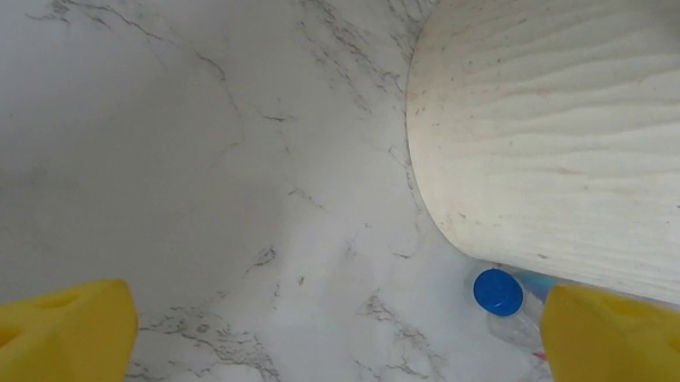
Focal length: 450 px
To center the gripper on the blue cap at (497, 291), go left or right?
My answer: right.

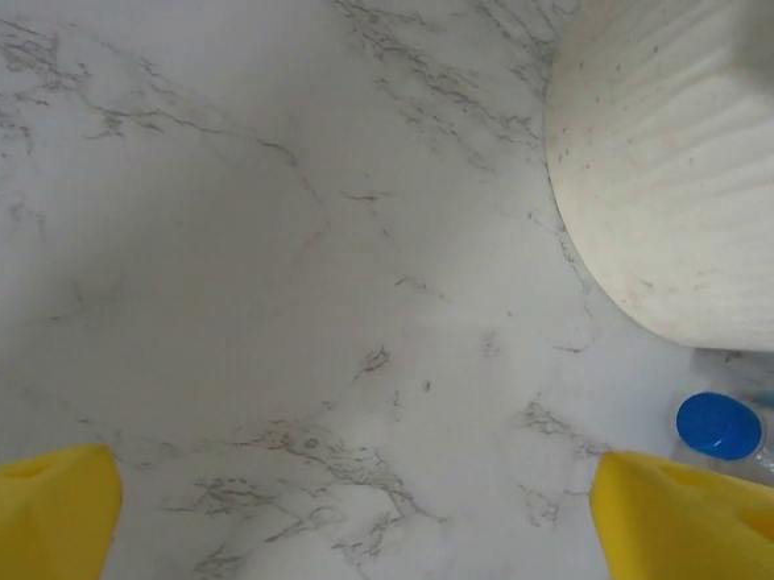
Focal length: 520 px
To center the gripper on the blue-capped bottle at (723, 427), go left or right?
My answer: right.

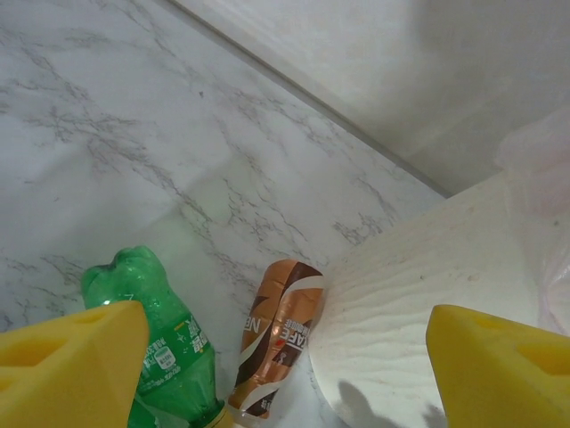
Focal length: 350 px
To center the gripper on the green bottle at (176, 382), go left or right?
My answer: left.

